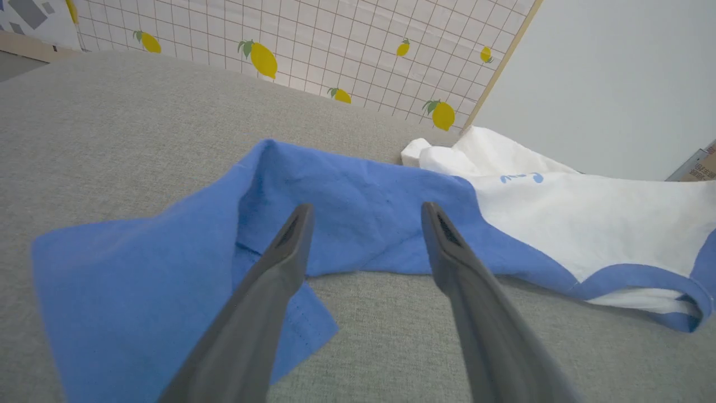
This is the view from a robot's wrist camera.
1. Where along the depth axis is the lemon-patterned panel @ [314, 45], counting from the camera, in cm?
That's 77.8 centimeters.
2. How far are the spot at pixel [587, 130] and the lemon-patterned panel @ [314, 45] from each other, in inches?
Looks like 44.7 inches.
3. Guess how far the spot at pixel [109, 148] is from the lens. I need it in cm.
19.5 centimeters.
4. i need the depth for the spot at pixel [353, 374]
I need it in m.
It's roughly 0.135 meters from the lens.
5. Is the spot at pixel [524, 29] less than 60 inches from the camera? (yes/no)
Yes.
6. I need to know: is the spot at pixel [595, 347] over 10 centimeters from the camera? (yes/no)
Yes.
